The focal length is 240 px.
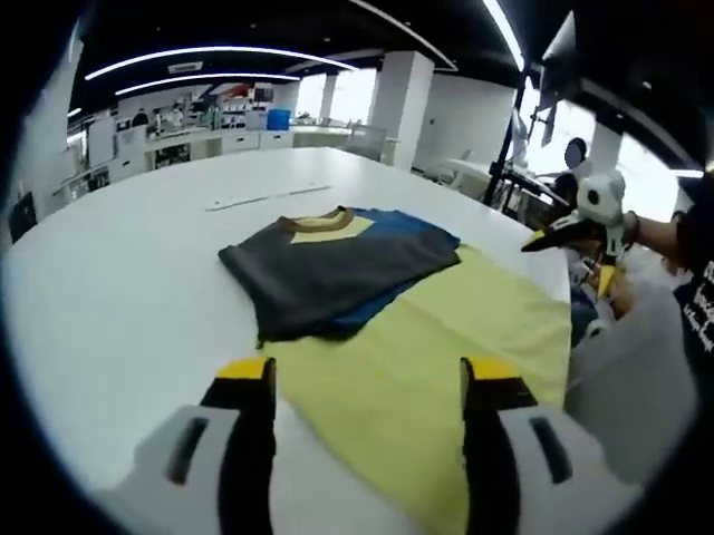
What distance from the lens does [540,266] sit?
40.6 cm

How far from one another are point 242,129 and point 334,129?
146.3 cm

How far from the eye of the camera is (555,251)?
1.702ft

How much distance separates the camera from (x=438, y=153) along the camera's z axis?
448.4cm

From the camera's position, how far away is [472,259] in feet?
1.20

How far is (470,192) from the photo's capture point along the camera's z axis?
2549 millimetres

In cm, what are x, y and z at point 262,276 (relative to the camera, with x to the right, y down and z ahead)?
(-11.3, 1.5, 24.1)

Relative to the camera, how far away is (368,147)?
264.1 cm

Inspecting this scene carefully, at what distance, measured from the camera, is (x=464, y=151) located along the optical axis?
4119 mm

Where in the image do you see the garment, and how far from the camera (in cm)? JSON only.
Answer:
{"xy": [335, 268], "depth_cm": 27.5}

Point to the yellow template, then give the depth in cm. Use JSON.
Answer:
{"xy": [446, 334], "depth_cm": 22.1}

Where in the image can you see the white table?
(134, 256)

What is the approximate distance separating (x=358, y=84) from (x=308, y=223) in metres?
6.10

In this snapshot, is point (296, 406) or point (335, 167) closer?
point (296, 406)

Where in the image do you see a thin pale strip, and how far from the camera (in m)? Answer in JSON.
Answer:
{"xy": [268, 198], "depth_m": 0.444}

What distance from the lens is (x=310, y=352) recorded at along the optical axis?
179 millimetres

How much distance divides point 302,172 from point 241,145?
179.4 centimetres

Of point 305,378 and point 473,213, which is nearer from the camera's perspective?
point 305,378

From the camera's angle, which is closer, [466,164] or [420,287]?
[420,287]

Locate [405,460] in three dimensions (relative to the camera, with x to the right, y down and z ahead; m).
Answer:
(0.026, 0.133, 0.116)

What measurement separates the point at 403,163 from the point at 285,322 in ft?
15.37
